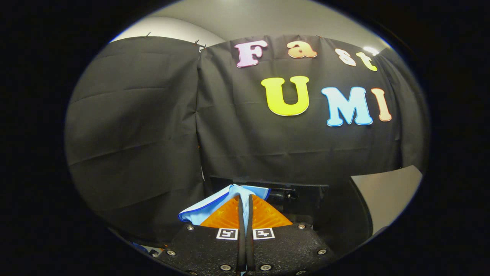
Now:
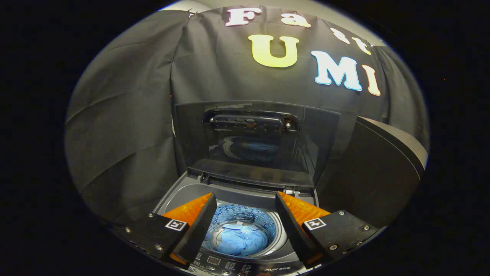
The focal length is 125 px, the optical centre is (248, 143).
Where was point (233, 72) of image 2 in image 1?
[252, 124]
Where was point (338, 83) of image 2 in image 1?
[349, 122]
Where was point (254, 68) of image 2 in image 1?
[271, 119]
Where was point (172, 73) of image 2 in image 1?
[197, 124]
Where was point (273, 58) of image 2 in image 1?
[286, 105]
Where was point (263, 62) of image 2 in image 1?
[279, 112]
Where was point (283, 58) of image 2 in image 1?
[296, 104]
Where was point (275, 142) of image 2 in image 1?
[282, 205]
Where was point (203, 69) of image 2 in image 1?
[225, 122]
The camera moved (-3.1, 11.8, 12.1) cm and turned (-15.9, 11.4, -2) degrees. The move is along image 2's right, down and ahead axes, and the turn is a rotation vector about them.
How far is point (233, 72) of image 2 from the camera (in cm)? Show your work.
Match in image 1: (252, 124)
Lens distortion: too large to triangulate
Depth by eye ≈ 62.9 cm
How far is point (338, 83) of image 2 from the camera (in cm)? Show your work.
Match in image 1: (349, 122)
Lens distortion: too large to triangulate
Depth by eye ≈ 56.3 cm
